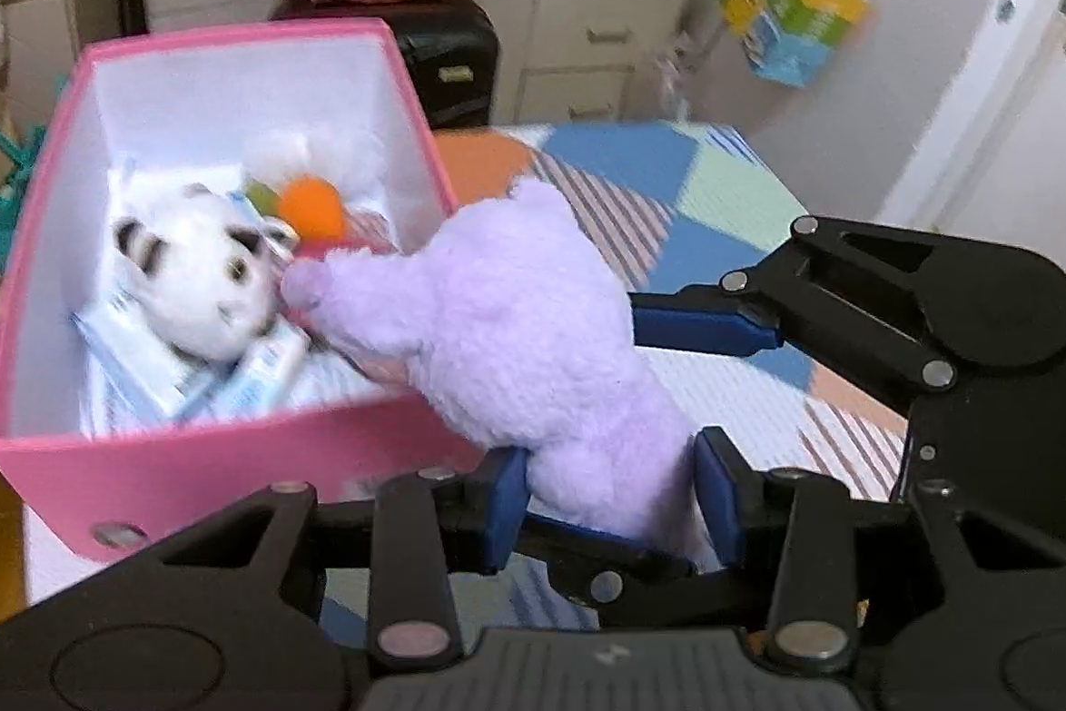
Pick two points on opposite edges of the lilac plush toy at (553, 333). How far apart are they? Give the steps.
Physical span ≈ 5.0 cm
Edge pixels: (472, 440), (606, 265)
Apparent span = √((606 − 472)² + (440 − 265)²) = 220 px
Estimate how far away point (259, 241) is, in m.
0.279
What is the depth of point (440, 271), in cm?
14.3
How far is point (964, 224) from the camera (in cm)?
104.5
